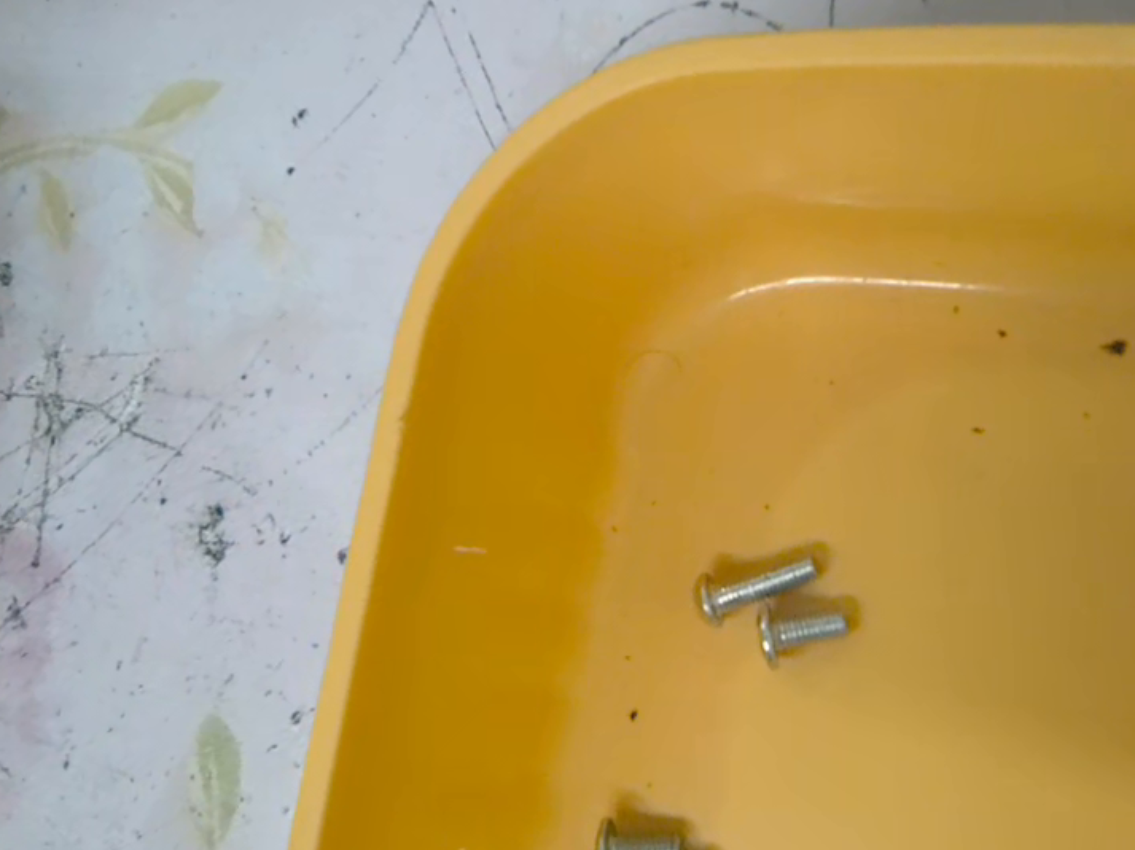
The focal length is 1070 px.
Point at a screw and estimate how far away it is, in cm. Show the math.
Location: (790, 573)
Edges: (699, 606), (809, 554)
Size in pixels = sqrt((809 - 699)**2 + (606 - 554)**2) = 122 px
Real size ~ 2.2 cm
Depth = focal length * real size / size in pixels = 1070 * 2.2 / 122 = 19.3 cm
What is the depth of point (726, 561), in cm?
20.8
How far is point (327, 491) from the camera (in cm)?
25.0
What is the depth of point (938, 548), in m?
0.195
